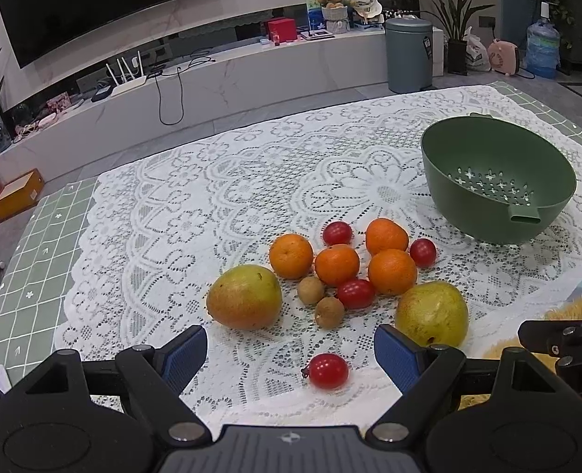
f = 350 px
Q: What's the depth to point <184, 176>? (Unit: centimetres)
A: Approx. 56.3 centimetres.
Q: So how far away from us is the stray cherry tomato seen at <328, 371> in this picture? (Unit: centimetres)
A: Approx. 26.2 centimetres.
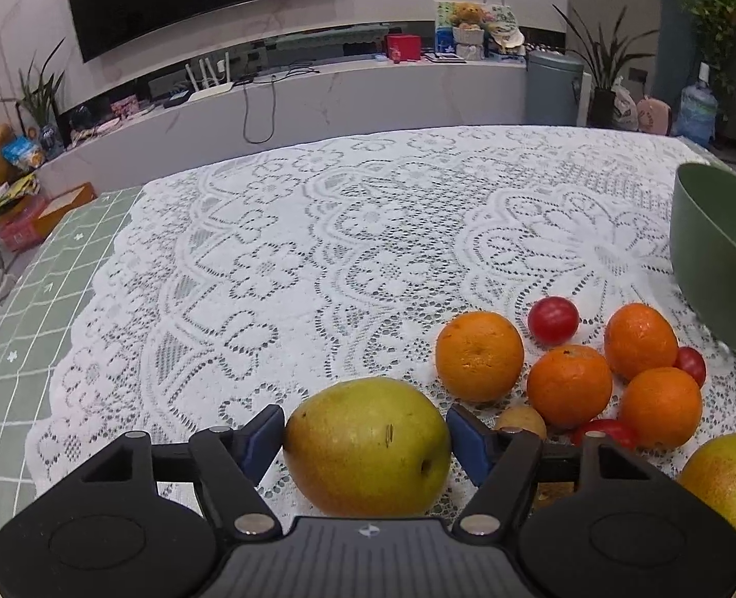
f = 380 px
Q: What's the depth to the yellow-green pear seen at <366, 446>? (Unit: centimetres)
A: Approx. 11.6 centimetres.
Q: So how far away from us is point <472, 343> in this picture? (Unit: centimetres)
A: Approx. 17.9 centimetres.
